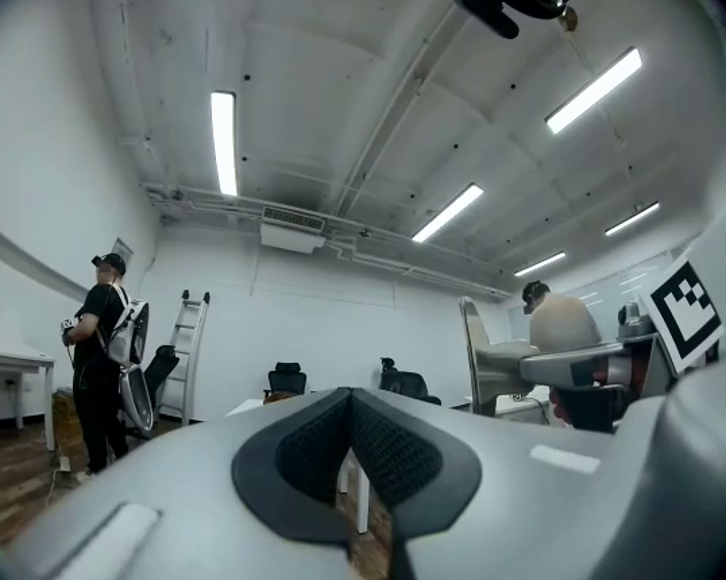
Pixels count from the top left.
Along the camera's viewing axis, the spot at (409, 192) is 5.5 m out.
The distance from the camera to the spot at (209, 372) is 4.2 m.
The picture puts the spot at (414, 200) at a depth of 5.8 m.
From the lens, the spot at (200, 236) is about 5.1 m away.
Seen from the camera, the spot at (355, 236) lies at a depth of 6.0 m.
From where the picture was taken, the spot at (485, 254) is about 8.7 m away.
